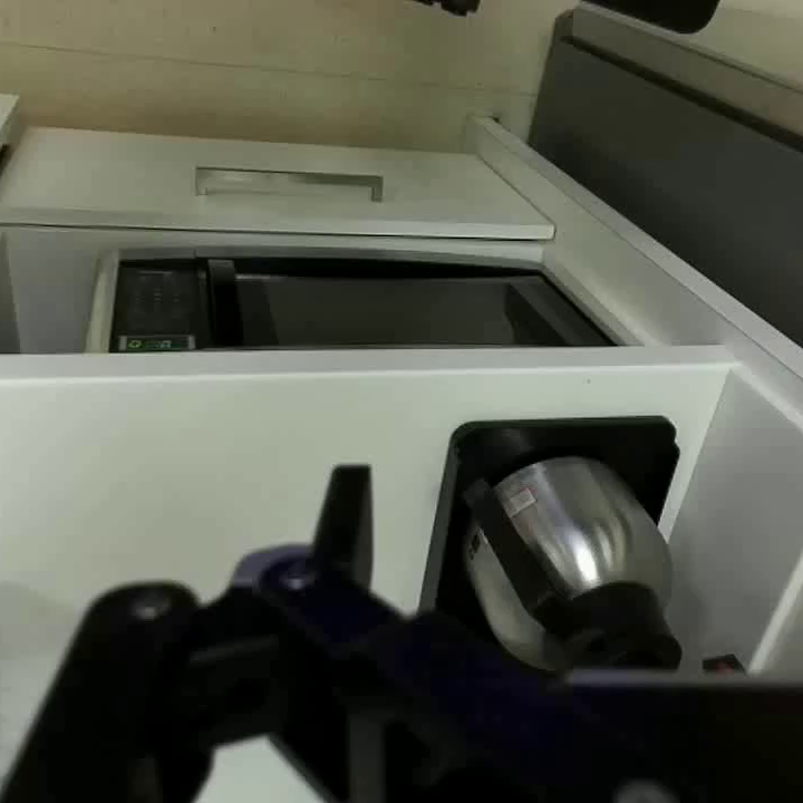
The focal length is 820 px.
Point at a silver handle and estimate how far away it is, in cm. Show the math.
Pixel: (220, 180)
Opposite edges: (195, 181), (382, 189)
Size in the image = sqrt((382 - 195)^2 + (189 - 181)^2) = 187 px
True size: about 24.6 cm
Depth = focal length * true size / size in the image = 820 * 24.6 / 187 = 107.9 cm
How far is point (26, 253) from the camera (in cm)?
92.5
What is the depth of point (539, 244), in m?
1.121
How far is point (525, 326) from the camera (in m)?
0.935
